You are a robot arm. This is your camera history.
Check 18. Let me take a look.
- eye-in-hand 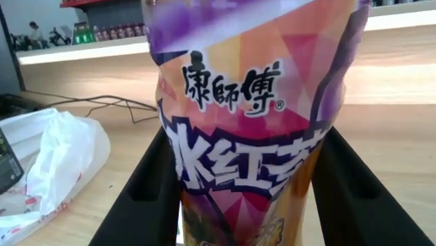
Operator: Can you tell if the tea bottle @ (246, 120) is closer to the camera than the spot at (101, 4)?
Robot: yes
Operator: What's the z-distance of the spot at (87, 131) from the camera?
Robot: That's 45.1 cm.
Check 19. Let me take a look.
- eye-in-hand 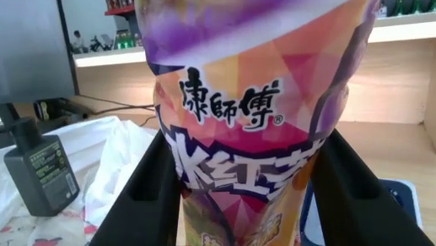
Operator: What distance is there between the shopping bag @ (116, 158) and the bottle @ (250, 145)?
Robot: The distance is about 34.5 cm.
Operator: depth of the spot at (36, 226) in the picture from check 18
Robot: Approximately 36.7 cm.
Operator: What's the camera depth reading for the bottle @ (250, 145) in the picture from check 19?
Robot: 7.4 cm or so.
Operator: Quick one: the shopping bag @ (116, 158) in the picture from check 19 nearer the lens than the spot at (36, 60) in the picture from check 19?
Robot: yes
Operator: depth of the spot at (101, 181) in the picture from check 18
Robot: Its depth is about 46.2 cm.
